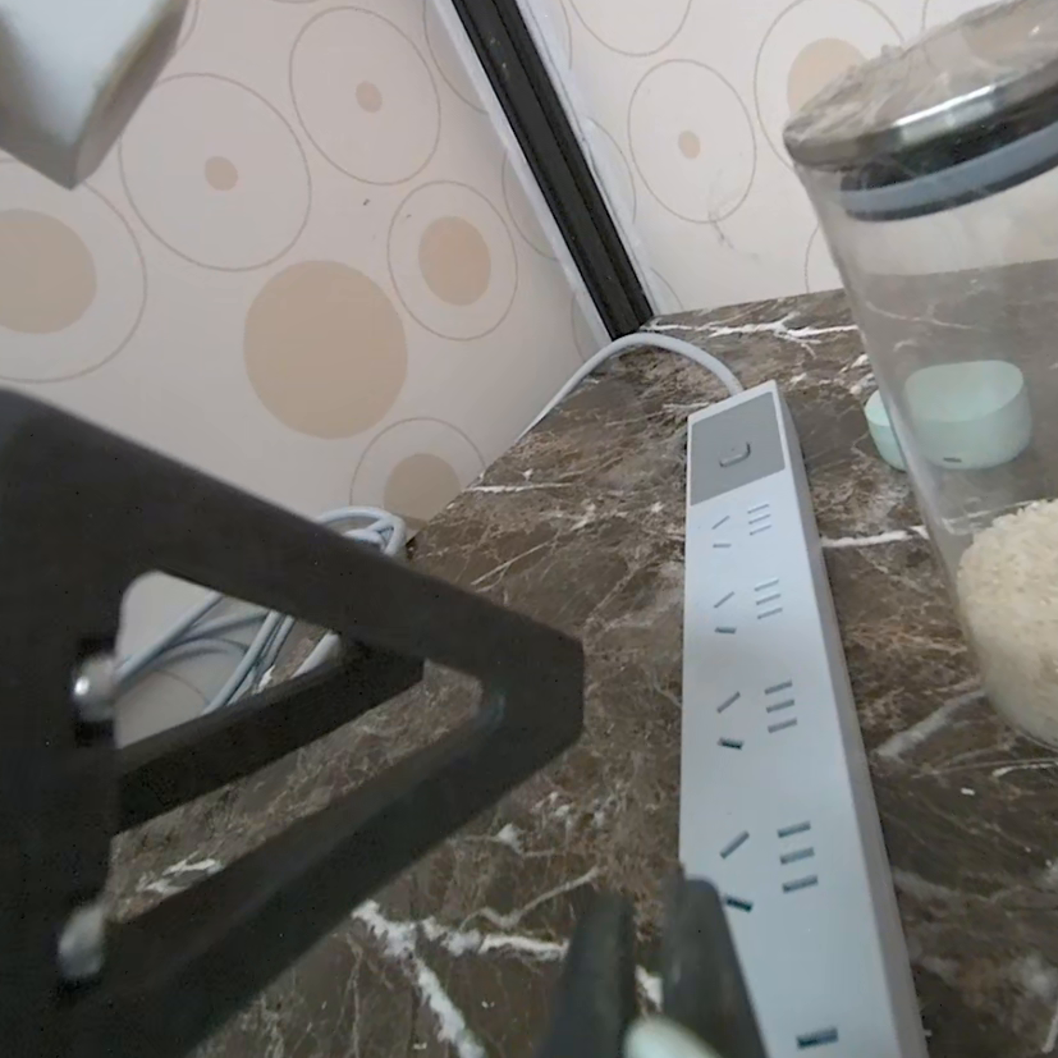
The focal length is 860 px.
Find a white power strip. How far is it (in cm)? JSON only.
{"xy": [778, 806], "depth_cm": 20.0}
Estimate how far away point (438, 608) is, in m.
0.109
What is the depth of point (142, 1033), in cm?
8.1
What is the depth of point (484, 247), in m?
0.625
